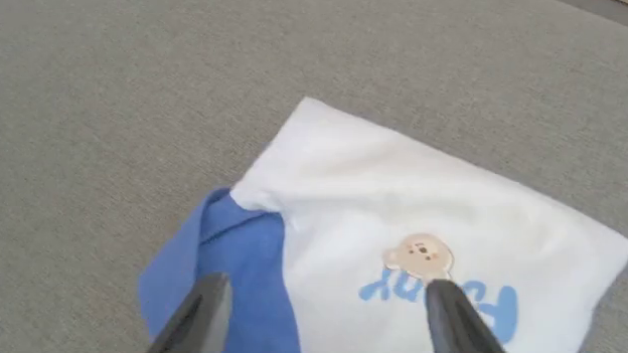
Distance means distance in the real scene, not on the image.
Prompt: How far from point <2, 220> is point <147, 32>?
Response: Going straight from point <147, 32> to point <2, 220> covers 151 mm.

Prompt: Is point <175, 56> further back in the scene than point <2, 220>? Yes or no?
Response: yes

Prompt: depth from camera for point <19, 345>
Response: The estimated depth of point <19, 345> from the camera is 243 mm.

